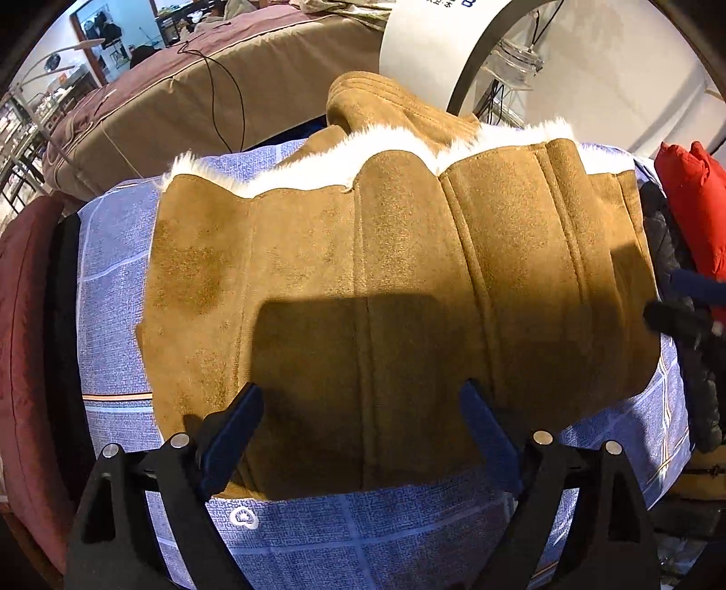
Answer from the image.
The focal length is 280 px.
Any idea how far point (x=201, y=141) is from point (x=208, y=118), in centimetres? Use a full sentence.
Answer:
Taking depth into account, point (x=201, y=141) and point (x=208, y=118) are 9.4 cm apart.
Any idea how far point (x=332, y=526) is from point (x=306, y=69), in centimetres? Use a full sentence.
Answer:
Taking depth into account, point (x=332, y=526) and point (x=306, y=69) are 117.9 cm apart.
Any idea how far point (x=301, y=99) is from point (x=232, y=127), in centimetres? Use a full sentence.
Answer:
Taking depth into account, point (x=301, y=99) and point (x=232, y=127) are 28.5 cm apart.
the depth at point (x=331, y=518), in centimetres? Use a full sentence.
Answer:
Looking through the camera, point (x=331, y=518) is about 18.6 cm away.
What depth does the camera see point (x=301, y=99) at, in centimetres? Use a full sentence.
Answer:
In camera coordinates, point (x=301, y=99) has a depth of 83.7 cm.
